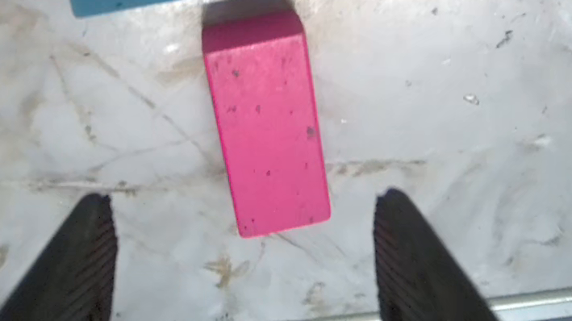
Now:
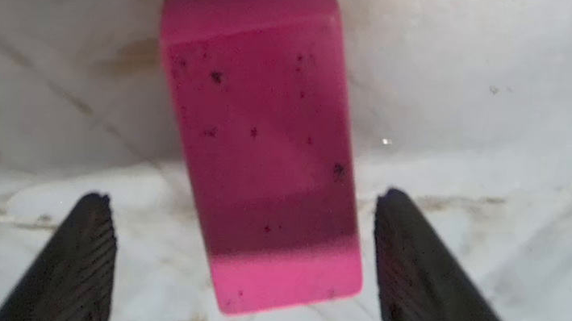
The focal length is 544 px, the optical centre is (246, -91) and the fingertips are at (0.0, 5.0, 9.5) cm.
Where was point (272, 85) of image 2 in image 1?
[268, 81]
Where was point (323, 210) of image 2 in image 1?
[303, 160]
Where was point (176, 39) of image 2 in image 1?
[209, 55]
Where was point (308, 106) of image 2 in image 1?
[291, 92]
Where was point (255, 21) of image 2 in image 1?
[257, 43]
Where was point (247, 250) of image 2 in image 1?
[256, 189]
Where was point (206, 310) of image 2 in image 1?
[229, 251]
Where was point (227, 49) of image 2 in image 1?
[242, 57]
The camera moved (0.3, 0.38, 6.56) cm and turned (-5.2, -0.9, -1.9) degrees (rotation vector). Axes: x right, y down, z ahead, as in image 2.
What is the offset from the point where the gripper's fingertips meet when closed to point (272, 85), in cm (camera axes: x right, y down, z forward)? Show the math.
In image 1: (268, 81)
Lens distortion: small, but non-square pixels can throw off triangulation
Estimated depth ≈ 8.6 cm
Right of the camera ≈ 0.4 cm
Down from the camera ≈ 2.6 cm
From the fingertips = (right, down, depth) - fingertips = (0.4, 2.6, 8.6) - (0.0, 5.0, 9.5) = (0.4, -2.4, -0.9) cm
Would closing now pinch that exact spot? no
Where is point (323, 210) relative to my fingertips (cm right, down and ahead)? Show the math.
In image 1: (303, 160)
Lens distortion: small
Corrected for the turn = (303, 160) rotated by (5.2, 0.9, 1.9) degrees = (302, 105)
Parallax in y = 105 - 210 = -105 px
Pixels from centre = 105 - (-91) = 196 px
Depth = (focal length * move down - pixels from centre * move ahead) / parallax = (544 * 0.38 - 196 * 6.56) / (-105) = (206.72 - 1285.76) / (-105) = -1079.04 / (-105) = 10.3 cm
Right of the camera ≈ 1.5 cm
Down from the camera ≈ 5.3 cm
From the fingertips = (right, down, depth) - fingertips = (1.5, 5.3, 10.3) - (0.0, 5.0, 9.5) = (1.5, 0.3, 0.8) cm
Would closing now pinch that exact spot? maybe
